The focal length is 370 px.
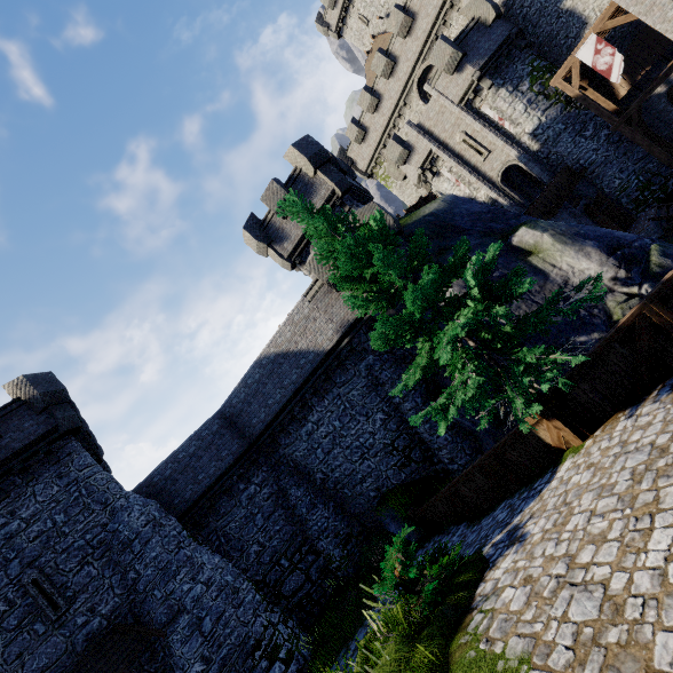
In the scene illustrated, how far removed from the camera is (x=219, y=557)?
16.0 metres

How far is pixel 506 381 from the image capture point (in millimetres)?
8795

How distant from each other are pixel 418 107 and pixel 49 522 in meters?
37.0

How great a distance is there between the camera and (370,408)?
1732 centimetres

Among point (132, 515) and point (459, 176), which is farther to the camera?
point (459, 176)

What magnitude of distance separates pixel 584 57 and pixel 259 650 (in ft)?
106

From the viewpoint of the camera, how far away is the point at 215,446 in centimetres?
1920

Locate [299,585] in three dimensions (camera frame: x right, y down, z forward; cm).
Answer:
(-185, 1228, 1812)

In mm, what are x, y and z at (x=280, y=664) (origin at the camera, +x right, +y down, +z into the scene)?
(-2125, 12501, 14011)

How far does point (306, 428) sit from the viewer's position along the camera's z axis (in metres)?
18.8

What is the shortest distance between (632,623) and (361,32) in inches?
2128

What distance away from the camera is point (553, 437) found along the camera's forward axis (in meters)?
8.94

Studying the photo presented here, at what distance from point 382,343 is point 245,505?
1339 centimetres

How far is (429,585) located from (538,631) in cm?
252

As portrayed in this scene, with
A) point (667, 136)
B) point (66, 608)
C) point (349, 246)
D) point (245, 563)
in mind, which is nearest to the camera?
point (349, 246)

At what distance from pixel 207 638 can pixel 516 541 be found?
13.1 m

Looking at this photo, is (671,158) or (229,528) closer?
(229,528)

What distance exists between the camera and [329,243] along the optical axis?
10950mm

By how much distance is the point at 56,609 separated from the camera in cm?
1345

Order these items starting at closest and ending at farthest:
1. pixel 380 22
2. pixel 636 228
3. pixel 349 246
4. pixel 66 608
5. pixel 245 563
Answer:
pixel 349 246, pixel 66 608, pixel 245 563, pixel 636 228, pixel 380 22

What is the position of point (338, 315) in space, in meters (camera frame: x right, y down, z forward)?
(0.07, -0.95, 16.40)

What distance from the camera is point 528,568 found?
18.9 ft

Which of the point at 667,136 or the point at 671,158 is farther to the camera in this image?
the point at 667,136
